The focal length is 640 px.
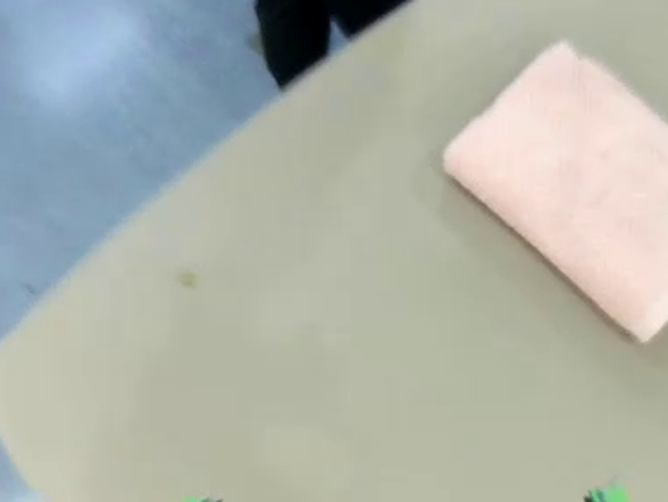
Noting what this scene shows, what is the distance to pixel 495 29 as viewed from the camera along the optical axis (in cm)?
71.6

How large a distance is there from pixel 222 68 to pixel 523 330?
1.52 meters

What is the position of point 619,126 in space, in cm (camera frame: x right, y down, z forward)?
(28.1, -13.1, 59.5)

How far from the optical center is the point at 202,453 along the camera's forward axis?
55.3 cm

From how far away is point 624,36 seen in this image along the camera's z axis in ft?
2.29

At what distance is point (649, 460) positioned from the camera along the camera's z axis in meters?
0.51

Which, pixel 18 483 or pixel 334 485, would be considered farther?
pixel 18 483

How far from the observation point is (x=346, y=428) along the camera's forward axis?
1.807 ft

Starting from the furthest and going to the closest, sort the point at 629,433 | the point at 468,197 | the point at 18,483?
the point at 18,483 > the point at 468,197 > the point at 629,433

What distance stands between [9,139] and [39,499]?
1.63 m

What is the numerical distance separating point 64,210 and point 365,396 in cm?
143.1

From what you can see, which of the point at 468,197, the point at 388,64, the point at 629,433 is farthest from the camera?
the point at 388,64

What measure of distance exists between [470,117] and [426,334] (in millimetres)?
244

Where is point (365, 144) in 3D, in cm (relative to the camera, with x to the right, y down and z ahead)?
(3.2, -11.1, 66.6)

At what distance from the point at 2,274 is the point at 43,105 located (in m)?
0.57

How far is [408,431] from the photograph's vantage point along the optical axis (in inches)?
21.43

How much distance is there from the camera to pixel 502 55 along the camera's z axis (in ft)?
2.29

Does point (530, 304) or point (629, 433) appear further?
point (530, 304)

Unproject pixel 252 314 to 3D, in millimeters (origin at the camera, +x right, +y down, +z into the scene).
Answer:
(-77, 59, 602)

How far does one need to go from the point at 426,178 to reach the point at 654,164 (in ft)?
0.75

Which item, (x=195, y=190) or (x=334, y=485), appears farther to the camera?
(x=195, y=190)

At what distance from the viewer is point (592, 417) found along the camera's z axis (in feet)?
1.74

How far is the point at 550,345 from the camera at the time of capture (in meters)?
0.56
